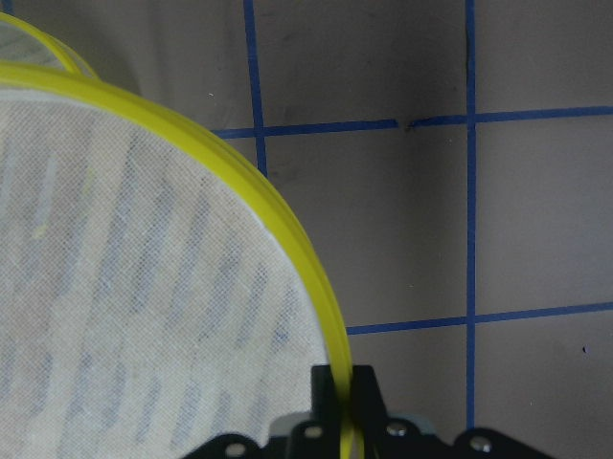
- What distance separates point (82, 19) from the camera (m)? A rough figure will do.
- Around 0.45 meters.
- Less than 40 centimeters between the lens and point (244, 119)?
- No
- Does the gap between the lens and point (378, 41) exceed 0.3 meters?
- Yes
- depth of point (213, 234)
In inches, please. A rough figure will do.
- 6 inches from the camera.
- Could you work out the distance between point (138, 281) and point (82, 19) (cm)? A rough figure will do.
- Around 40 centimeters, point to point.
